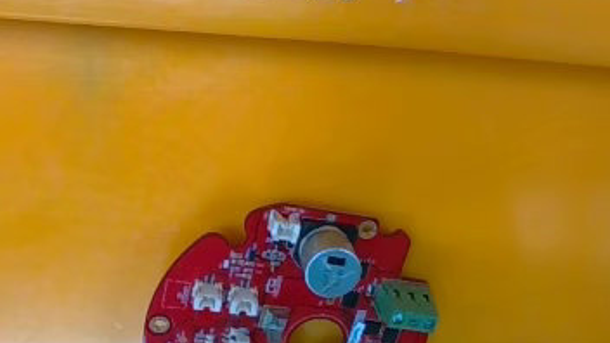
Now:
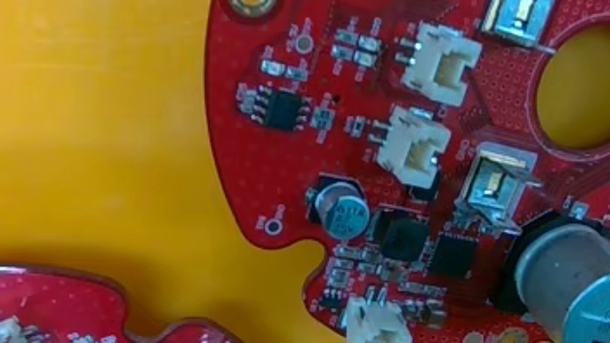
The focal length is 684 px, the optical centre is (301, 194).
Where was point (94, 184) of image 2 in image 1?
out of view
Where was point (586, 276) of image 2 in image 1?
out of view
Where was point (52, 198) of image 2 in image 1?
out of view
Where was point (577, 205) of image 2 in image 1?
out of view
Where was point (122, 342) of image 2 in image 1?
out of view
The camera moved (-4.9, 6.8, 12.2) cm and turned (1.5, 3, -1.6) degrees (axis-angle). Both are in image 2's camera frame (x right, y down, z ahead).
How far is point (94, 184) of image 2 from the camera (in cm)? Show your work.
Same point in image 1: out of view, so can't triangulate
Depth by eye ≈ 10.1 cm
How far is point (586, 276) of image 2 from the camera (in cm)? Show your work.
Same point in image 1: out of view, so can't triangulate
Depth by eye ≈ 8.9 cm
